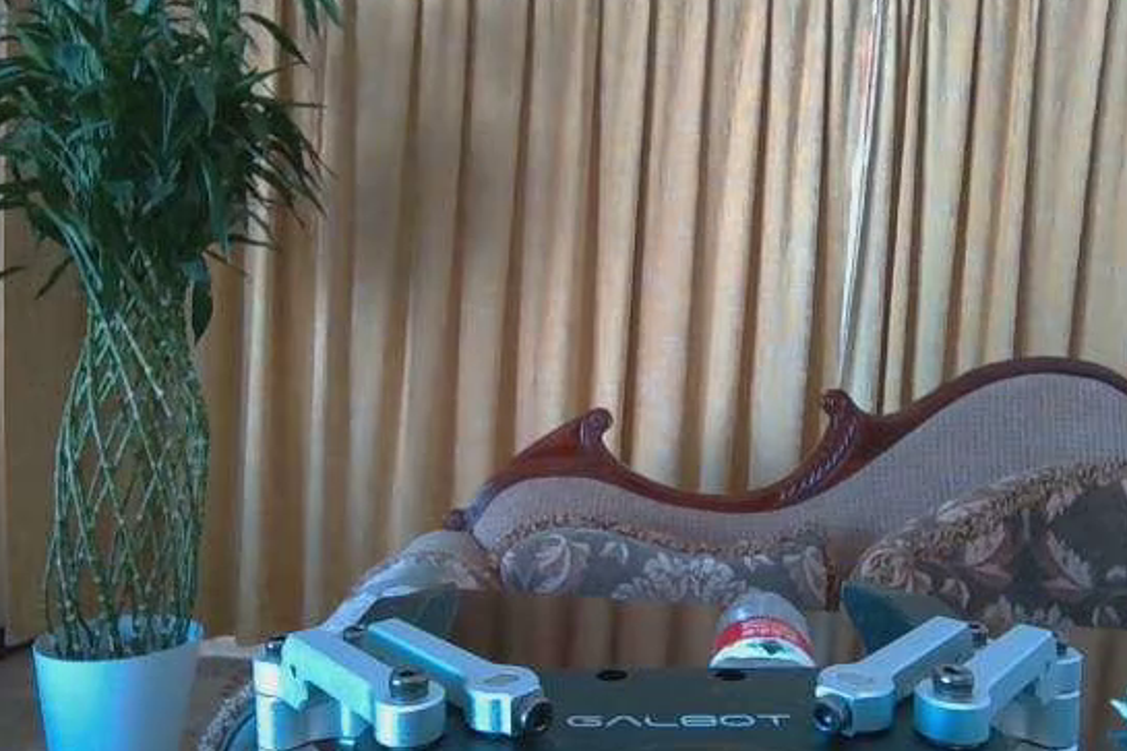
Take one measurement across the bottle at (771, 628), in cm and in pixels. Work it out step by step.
Real size ≈ 5.8 cm
Edges: (718, 628), (807, 628)
Size in pixels = 807 - 718 = 89 px
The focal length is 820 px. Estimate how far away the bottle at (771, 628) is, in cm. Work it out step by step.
Depth = focal length × real size / size in pixels = 820 × 5.8 / 89 = 53.4 cm
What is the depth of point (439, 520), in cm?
247.8
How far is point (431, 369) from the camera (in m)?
2.461
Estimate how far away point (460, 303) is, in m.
2.438
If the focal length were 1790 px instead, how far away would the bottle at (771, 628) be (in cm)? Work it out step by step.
Depth = focal length × real size / size in pixels = 1790 × 5.8 / 89 = 116.7 cm
